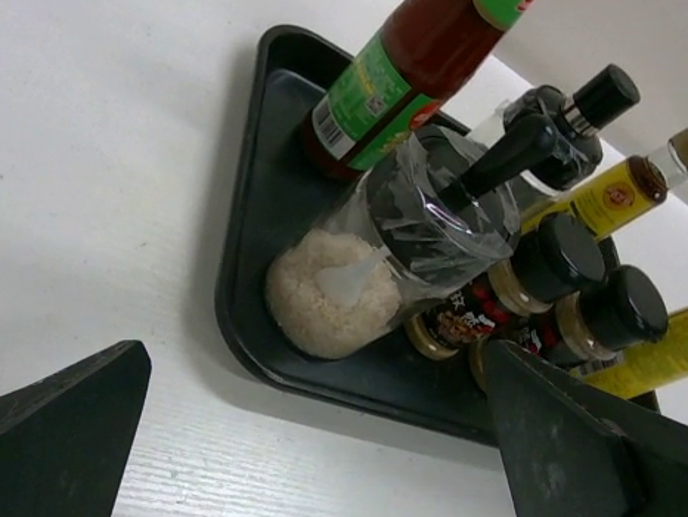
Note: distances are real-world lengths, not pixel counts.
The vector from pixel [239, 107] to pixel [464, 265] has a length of 186 millimeters.
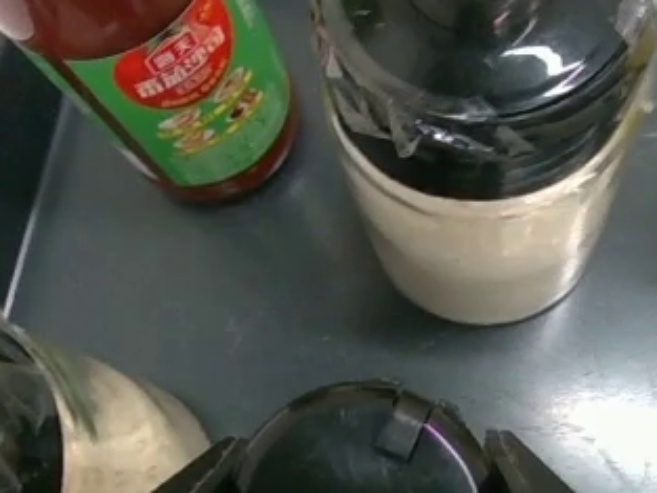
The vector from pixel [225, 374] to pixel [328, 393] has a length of 119 millimeters.
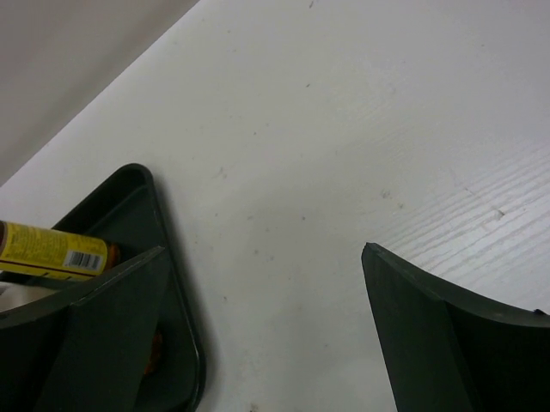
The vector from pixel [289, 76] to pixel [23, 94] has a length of 374 millimeters.
